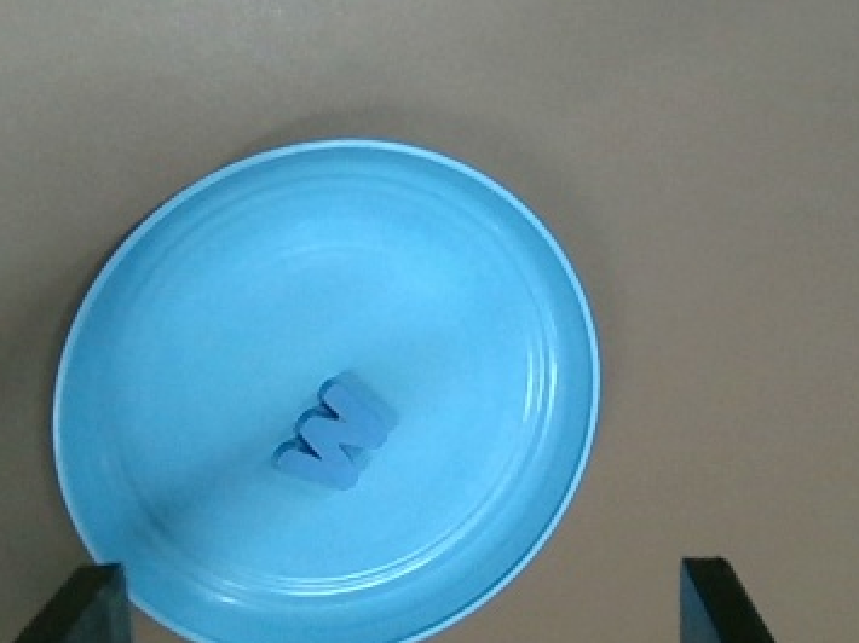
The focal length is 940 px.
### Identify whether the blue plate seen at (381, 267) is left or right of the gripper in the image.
left

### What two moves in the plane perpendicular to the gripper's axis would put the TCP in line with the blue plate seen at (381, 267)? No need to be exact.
left: 1 inch and up: 1 inch

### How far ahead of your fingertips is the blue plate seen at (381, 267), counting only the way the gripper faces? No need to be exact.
8 inches

